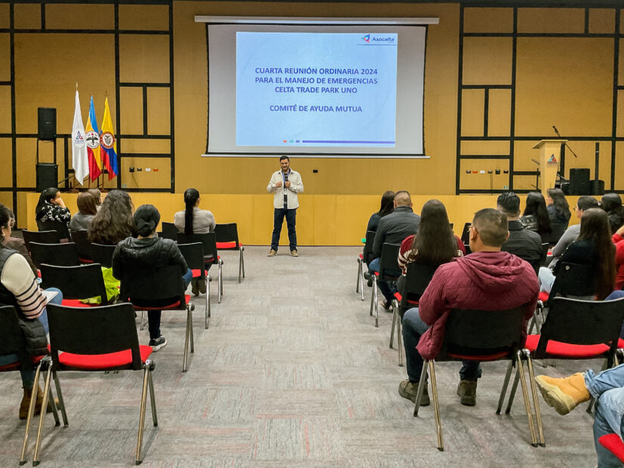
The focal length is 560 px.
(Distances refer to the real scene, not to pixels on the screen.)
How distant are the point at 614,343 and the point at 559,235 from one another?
3610 mm

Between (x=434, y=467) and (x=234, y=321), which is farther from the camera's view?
(x=234, y=321)

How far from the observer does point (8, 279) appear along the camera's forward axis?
8.45 feet

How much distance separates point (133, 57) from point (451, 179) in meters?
6.16

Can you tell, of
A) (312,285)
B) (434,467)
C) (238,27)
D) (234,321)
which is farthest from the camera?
(238,27)

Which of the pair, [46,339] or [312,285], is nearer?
[46,339]

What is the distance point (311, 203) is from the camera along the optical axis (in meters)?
9.77

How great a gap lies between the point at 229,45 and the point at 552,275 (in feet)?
24.8

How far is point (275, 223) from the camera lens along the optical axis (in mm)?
8805

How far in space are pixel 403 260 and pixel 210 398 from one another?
1569 mm

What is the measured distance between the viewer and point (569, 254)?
3584mm

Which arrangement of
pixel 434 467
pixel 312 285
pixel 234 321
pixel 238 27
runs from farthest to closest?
pixel 238 27, pixel 312 285, pixel 234 321, pixel 434 467

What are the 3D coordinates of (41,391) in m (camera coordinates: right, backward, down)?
(-1.46, -3.03, 0.85)

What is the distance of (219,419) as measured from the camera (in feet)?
9.79

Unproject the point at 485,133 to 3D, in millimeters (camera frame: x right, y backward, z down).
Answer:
(3182, -10402, -1834)

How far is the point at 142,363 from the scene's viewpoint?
2.63m

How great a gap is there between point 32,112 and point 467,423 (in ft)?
32.2

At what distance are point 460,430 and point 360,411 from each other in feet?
1.76

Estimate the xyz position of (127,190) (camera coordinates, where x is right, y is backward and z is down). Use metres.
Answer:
(-3.35, -10.23, -0.79)

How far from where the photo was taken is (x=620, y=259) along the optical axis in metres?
3.58

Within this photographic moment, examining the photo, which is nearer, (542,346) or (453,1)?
(542,346)

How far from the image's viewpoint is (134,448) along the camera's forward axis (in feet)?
8.64

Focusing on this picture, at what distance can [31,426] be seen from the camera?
9.32ft
